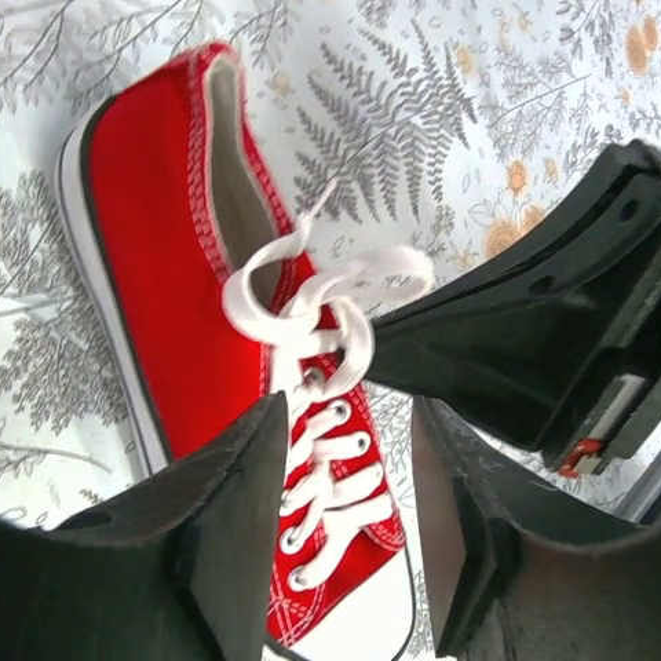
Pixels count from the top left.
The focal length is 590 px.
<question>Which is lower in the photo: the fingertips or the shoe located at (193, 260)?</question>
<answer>The fingertips.</answer>
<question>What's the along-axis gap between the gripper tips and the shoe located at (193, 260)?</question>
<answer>50 millimeters.</answer>
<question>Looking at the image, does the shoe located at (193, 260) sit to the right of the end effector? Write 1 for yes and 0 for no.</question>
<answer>0</answer>
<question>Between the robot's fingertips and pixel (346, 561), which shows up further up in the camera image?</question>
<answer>The robot's fingertips.</answer>
